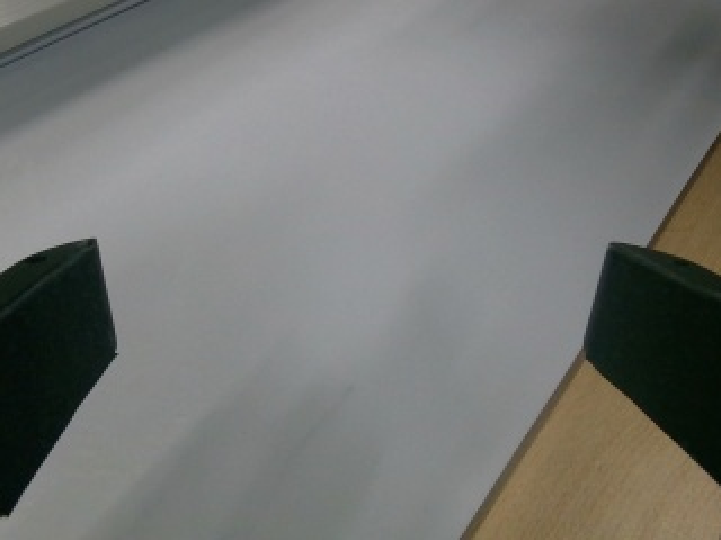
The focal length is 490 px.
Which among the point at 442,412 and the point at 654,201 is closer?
the point at 442,412

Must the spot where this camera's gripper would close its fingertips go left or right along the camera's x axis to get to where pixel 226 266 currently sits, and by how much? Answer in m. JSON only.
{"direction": "left", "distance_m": 0.044}

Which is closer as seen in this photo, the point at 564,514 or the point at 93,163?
the point at 564,514

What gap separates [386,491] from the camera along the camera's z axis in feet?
0.42

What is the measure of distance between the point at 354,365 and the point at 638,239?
120 mm

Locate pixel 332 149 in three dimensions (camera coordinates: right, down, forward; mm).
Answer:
(-12, -48, 195)

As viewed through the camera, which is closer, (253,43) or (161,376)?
(161,376)

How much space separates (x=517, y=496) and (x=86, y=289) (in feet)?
0.42

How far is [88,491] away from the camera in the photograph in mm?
116

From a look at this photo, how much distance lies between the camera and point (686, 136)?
8.97 inches

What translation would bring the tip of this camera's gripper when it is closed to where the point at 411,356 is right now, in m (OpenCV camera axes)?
(0.016, 0.024, 0.038)

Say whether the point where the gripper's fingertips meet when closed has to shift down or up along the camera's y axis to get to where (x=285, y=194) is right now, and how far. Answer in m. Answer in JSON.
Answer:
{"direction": "up", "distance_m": 0.030}

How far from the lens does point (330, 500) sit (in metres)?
0.12

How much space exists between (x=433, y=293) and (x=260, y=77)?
12.6 cm

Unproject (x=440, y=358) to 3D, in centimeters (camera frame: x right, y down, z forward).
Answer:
(2.4, 2.7, 15.1)

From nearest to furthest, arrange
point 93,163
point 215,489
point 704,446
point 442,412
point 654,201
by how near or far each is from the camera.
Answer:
1. point 704,446
2. point 215,489
3. point 442,412
4. point 93,163
5. point 654,201

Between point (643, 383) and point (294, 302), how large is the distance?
0.322 feet

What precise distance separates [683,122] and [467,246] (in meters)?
0.13

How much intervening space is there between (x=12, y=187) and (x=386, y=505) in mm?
164

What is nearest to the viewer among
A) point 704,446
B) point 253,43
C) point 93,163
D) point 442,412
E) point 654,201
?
point 704,446

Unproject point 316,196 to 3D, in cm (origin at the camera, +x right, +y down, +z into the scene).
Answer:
(-1.7, -2.7, 18.0)

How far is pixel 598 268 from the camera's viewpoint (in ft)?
0.59

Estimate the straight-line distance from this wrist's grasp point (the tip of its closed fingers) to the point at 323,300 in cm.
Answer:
4.7

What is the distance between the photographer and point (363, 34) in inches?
9.49

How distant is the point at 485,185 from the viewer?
195 millimetres

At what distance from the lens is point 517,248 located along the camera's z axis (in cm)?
17.9

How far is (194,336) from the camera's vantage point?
5.66 inches
